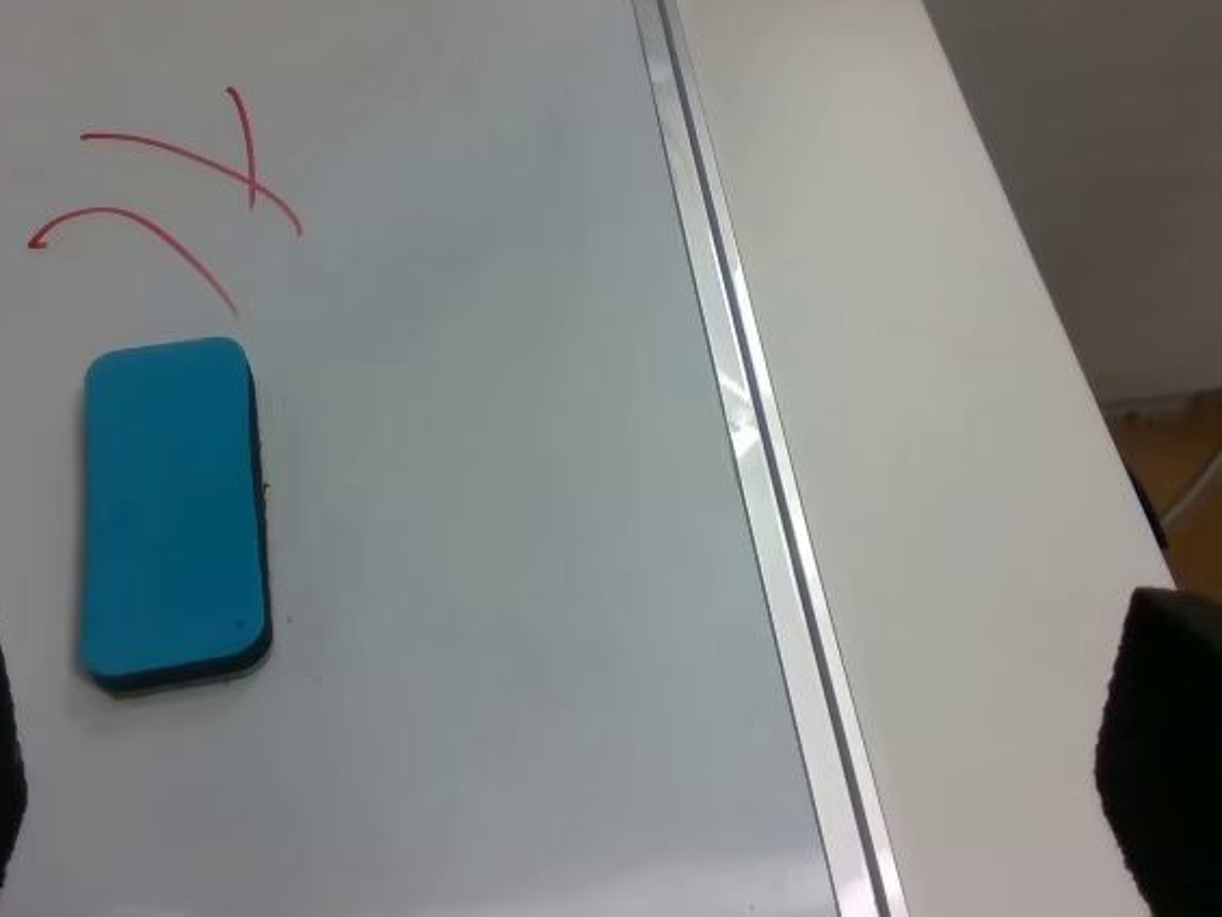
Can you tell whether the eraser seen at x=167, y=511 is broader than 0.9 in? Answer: Yes.
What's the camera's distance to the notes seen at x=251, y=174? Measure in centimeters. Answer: About 52.1 cm.
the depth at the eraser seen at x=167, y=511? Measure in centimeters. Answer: About 39.8 cm.
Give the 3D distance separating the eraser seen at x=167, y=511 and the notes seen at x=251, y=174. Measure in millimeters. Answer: About 174 mm.
